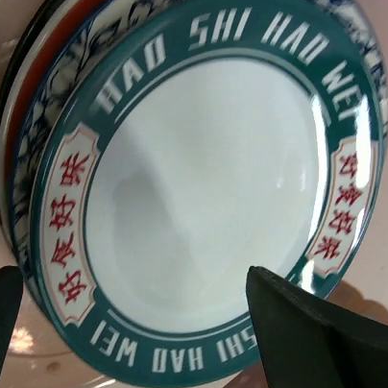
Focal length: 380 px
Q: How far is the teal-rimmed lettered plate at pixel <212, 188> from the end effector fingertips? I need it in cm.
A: 7.4
